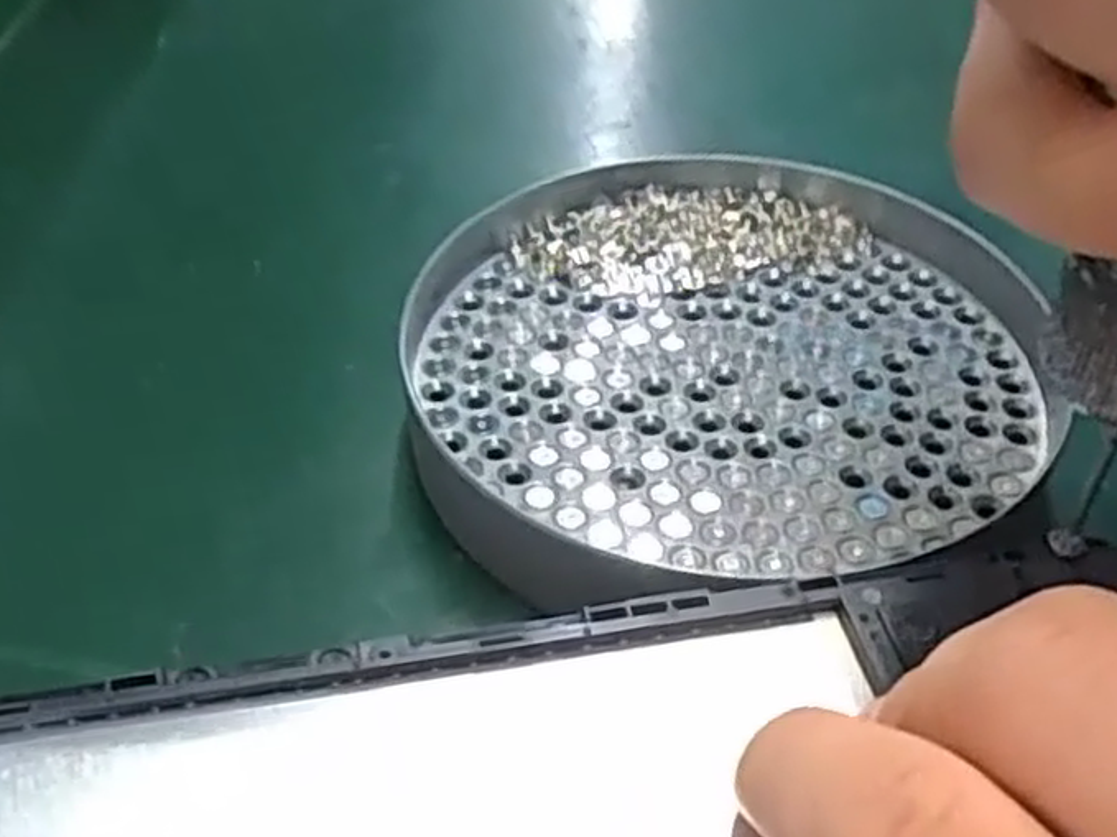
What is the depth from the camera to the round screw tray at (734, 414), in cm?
22.2
